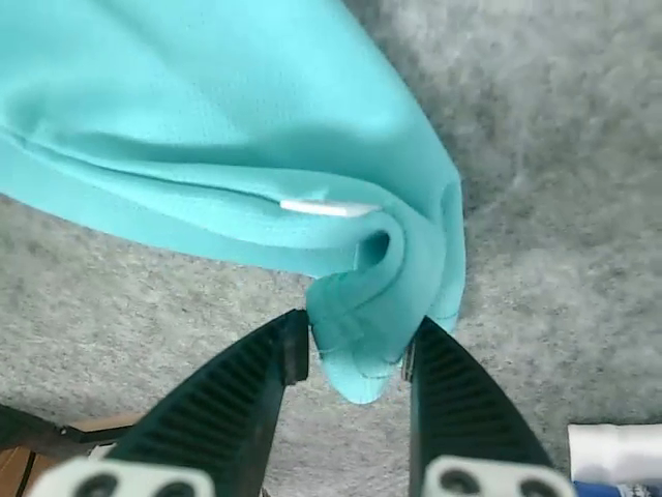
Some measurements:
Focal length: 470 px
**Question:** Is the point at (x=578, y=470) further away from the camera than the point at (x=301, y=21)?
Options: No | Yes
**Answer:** Yes

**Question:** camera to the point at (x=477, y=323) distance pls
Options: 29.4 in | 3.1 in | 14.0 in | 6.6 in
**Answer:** 6.6 in

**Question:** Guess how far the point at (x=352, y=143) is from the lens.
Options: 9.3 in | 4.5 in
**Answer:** 4.5 in

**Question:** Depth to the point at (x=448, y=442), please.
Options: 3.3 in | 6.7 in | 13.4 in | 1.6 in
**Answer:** 3.3 in

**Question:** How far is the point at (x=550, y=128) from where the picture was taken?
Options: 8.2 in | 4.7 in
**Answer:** 4.7 in

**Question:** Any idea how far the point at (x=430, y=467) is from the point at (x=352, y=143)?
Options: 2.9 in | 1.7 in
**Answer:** 2.9 in

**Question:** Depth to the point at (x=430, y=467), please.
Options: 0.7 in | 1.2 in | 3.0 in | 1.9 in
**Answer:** 3.0 in

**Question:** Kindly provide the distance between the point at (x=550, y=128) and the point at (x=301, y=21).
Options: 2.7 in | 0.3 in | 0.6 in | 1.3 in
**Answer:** 2.7 in

